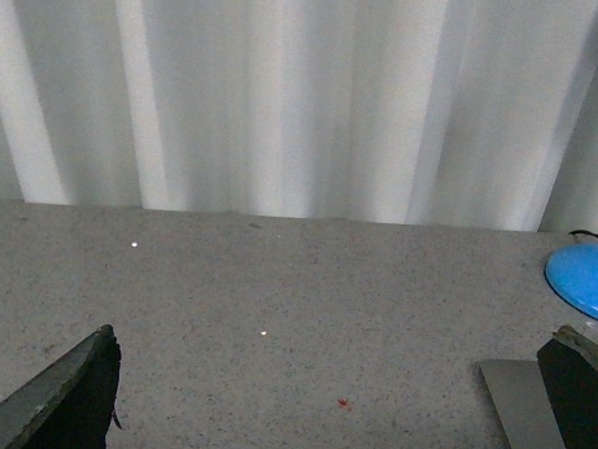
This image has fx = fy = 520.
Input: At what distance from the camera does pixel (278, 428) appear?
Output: 379 mm
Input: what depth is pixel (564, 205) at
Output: 670 mm
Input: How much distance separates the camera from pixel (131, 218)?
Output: 633 mm
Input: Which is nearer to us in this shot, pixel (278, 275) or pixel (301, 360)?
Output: pixel (301, 360)
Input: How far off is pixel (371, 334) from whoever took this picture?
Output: 476 mm
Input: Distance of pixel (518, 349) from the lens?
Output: 471 mm
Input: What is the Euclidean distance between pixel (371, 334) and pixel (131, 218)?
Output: 333 mm
